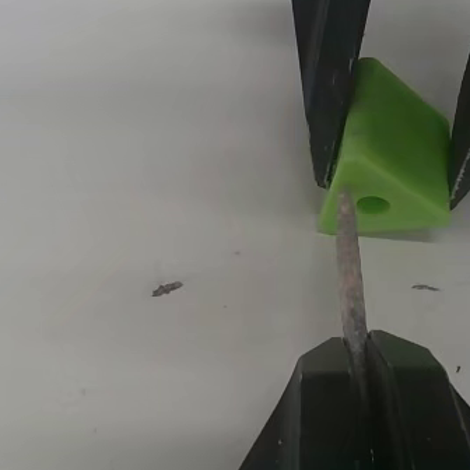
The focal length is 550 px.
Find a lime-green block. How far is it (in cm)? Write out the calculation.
Pixel: (395, 148)
Endpoints: (384, 67), (384, 231)
Apparent size = 231 - 67 = 164 px
Actual size: about 3.9 cm
Distance from the camera = focal length * actual size / apparent size = 550 * 3.9 / 164 = 13.1 cm
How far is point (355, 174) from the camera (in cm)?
12.6
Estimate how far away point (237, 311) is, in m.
0.138
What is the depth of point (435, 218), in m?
0.135
